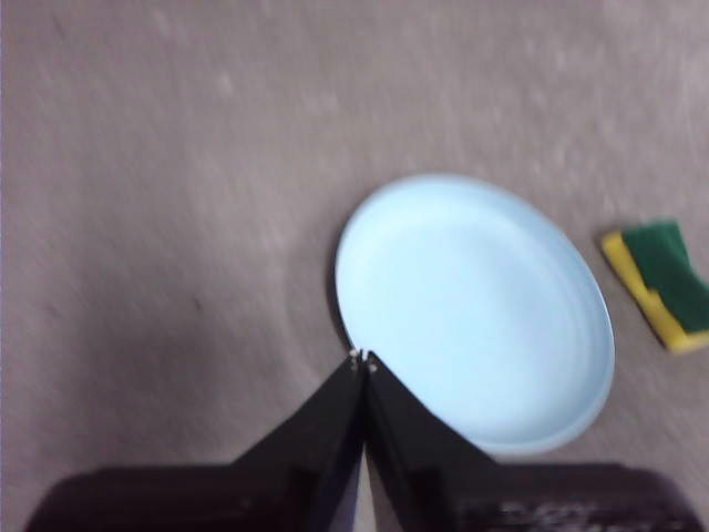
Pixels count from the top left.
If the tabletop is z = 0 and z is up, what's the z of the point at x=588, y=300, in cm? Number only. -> 2.8
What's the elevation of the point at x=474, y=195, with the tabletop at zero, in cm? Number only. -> 2.5
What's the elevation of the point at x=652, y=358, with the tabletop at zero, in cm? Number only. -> 0.0
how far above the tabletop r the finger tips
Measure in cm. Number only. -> 16.8
